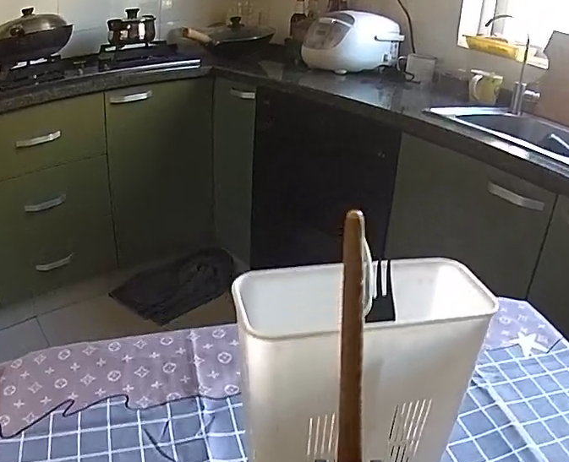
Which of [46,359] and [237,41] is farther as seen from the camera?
[237,41]

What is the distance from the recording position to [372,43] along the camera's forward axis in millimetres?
1615

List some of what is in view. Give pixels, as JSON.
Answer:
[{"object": "white utensil holder", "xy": [374, 381]}]

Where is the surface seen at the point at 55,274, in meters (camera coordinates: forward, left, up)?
(1.721, 0.813, -0.119)

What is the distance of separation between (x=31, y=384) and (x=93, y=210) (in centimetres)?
138.3

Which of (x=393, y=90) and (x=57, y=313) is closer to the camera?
(x=393, y=90)

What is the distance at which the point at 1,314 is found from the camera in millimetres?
1642

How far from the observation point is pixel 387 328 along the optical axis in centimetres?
25.5

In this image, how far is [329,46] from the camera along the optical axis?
63.22 inches

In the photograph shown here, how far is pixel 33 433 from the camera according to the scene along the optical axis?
0.373 meters

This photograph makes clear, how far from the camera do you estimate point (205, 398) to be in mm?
418

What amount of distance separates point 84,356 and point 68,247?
1.377 metres

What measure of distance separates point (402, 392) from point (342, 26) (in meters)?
1.512

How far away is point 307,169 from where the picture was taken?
1478 millimetres

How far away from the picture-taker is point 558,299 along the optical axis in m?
0.883

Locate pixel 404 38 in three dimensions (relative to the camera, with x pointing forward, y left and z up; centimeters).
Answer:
(171.3, -39.3, 69.3)

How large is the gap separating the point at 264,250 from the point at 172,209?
40.3 cm
